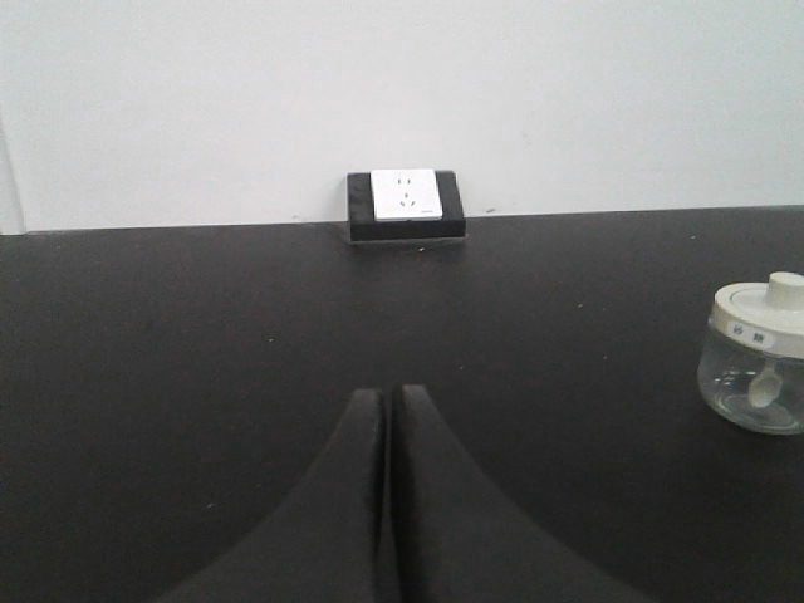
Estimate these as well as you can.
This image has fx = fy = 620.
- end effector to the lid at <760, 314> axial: 253 mm.
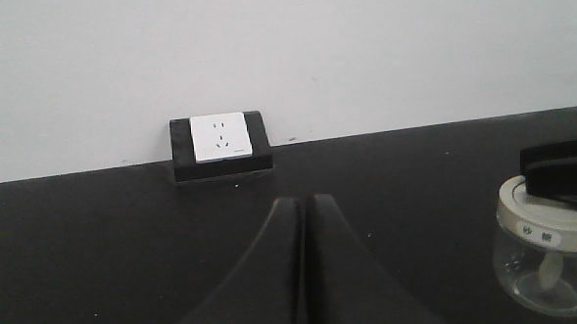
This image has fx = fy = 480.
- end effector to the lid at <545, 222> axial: 164 mm.
